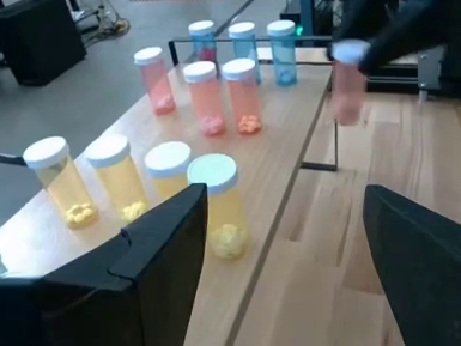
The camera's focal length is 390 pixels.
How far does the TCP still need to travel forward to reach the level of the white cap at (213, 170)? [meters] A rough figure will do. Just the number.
0.09

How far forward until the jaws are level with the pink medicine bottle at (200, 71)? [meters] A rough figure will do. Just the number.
0.22

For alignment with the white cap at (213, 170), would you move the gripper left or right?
left

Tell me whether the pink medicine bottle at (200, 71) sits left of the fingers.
yes

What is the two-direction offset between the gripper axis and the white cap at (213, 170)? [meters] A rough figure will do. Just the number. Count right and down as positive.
[-0.03, 0.03]

